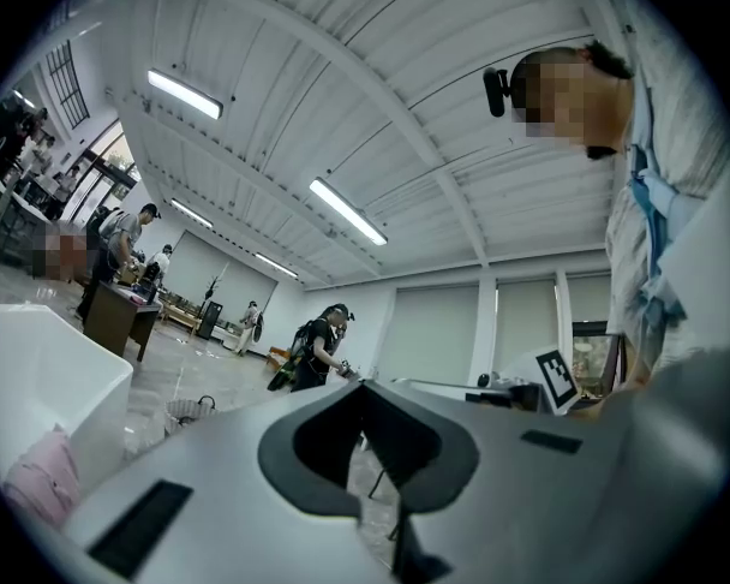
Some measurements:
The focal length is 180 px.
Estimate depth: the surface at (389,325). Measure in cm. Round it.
Close to 337 centimeters.
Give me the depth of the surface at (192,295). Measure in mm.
It's about 4070 millimeters away.
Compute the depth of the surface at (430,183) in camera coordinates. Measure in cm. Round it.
177 centimeters or so.
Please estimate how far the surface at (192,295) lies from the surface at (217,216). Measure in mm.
About 2669 millimeters, straight-line.
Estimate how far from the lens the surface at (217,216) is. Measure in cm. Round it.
I'd say 318 centimeters.
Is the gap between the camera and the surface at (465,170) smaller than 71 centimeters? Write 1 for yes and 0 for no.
0
